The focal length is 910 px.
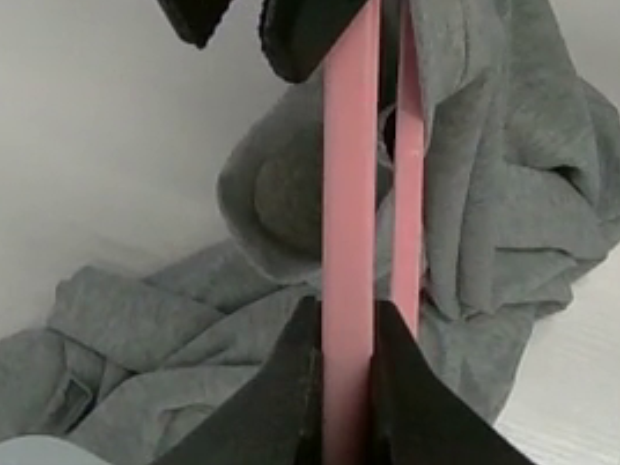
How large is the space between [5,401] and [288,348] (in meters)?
0.388

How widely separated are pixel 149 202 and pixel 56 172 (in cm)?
6.0

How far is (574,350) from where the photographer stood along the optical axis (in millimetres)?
497

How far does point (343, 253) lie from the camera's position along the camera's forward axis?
11.8 centimetres

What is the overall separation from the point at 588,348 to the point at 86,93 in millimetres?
334

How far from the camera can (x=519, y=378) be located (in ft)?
1.618

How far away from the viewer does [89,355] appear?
0.479 metres

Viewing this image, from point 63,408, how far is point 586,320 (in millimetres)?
287

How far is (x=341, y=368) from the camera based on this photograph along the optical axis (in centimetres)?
11.4

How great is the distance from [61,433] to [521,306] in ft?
0.810

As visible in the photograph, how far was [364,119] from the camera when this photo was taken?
0.404 ft

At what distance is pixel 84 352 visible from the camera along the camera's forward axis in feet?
1.569

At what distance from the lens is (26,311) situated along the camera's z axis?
51.8 cm

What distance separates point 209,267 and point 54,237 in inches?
4.32

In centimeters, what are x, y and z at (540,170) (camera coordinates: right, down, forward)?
(12.5, -3.4, 48.1)

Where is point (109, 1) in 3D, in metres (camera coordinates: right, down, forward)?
(-0.128, -0.148, 0.581)

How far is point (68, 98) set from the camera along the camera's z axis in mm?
559

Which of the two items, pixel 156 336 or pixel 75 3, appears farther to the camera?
pixel 75 3

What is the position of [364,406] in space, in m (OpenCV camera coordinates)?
(0.007, 0.022, 0.113)
